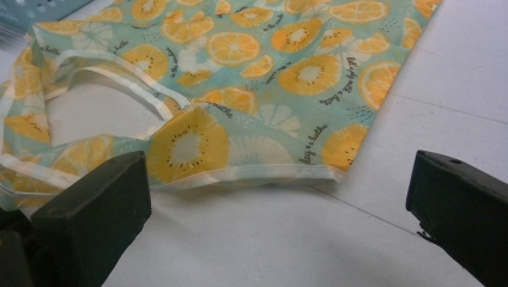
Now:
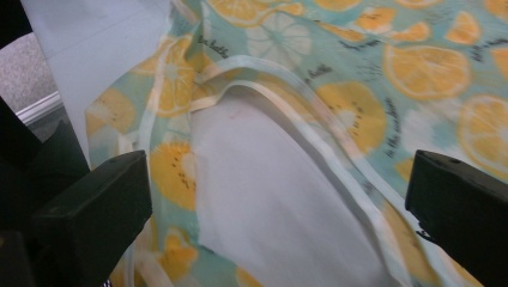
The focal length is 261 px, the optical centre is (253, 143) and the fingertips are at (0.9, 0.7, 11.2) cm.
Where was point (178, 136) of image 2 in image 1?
[34, 109]
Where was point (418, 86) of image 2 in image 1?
[183, 36]
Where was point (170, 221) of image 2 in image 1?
[23, 146]
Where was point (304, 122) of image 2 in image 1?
[120, 77]
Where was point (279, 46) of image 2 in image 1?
[94, 39]
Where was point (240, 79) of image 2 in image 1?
[77, 68]
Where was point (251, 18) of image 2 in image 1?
[73, 29]
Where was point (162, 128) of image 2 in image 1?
[19, 107]
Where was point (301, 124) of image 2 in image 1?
[118, 78]
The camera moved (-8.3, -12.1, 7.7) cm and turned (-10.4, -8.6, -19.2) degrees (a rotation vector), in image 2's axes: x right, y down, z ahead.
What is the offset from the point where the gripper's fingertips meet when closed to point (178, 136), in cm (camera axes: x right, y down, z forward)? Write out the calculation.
Match in image 1: (34, 109)
Lens distortion: small
Corrected for the turn = (34, 109) rotated by (10.4, 8.6, 19.2) degrees = (111, 4)
Shift in y = 4 - 136 = -132 px
Pixels from centre = 4 - 143 = -139 px
Depth = (focal length * move down - pixels from centre * move ahead) / shift = (261 * (-12.1) - (-139) * 7.7) / (-132) = (-3158.1 - (-1070.3)) / (-132) = -2087.8 / (-132) = 15.8 cm
Right of the camera = (x - centre x) * depth / focal length = (178 - 253) * 15.8 / 261 = -4.5 cm
Down from the camera = (y - centre y) * depth / focal length = (136 - 143) * 15.8 / 261 = -0.4 cm
From the fingertips = (right, down, depth) - fingertips = (-4.5, -0.4, 15.8) - (0.9, 0.7, 11.2) = (-5.4, -1.1, 4.6) cm
Between the fingers? no
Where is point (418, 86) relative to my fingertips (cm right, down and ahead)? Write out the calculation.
Match in image 1: (183, 36)
Lens distortion: small
Corrected for the turn = (183, 36) rotated by (10.4, 8.6, 19.2) degrees = (268, -34)
Shift in x = 268 - 418 = -150 px
Pixels from centre = 268 - 253 = 15 px
Depth = (focal length * move right - pixels from centre * move ahead) / shift = (261 * (-8.3) - 15 * 7.7) / (-150) = (-2166.3 - 115.5) / (-150) = -2281.8 / (-150) = 15.2 cm
Right of the camera = (x - centre x) * depth / focal length = (418 - 253) * 15.2 / 261 = 9.6 cm
Down from the camera = (y - centre y) * depth / focal length = (86 - 143) * 15.2 / 261 = -3.3 cm
From the fingertips = (right, down, depth) - fingertips = (9.6, -3.3, 15.2) - (0.9, 0.7, 11.2) = (8.7, -4.0, 4.0) cm
Between the fingers? no
